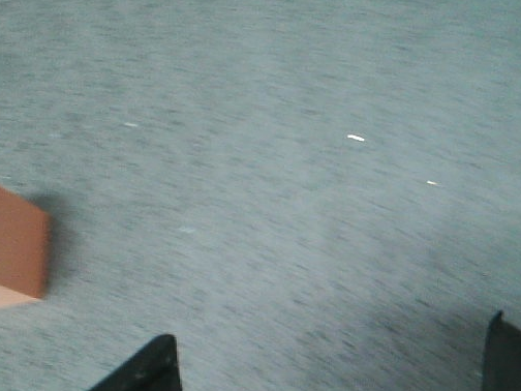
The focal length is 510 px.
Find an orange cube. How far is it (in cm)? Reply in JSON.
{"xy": [18, 252], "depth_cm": 30.6}
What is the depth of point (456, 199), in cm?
32.3
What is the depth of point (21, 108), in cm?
37.6
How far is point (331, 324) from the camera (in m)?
0.300
